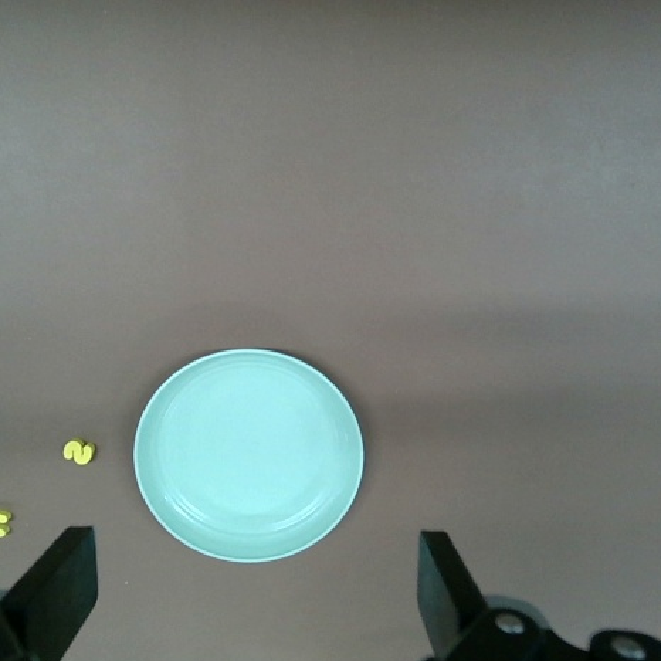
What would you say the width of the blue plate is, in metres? about 0.198 m
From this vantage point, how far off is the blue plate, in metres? about 0.497 m
